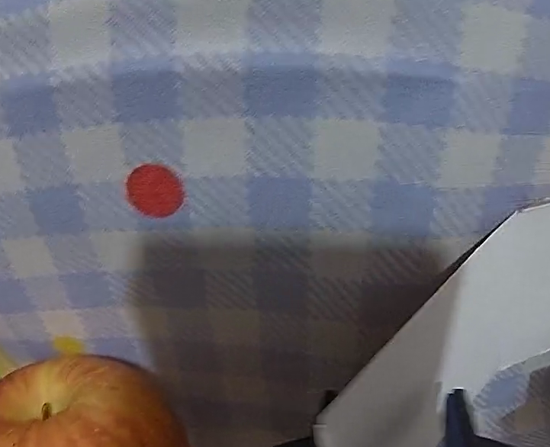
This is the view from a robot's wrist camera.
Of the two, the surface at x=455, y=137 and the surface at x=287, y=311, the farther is the surface at x=287, y=311.
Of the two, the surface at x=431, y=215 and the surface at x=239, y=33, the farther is the surface at x=431, y=215.
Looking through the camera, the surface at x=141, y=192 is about 116 mm away.
